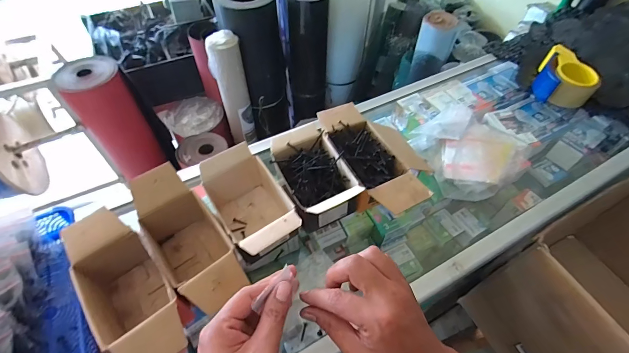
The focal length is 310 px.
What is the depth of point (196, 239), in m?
0.39
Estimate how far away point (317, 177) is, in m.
0.46
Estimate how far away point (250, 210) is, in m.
0.42
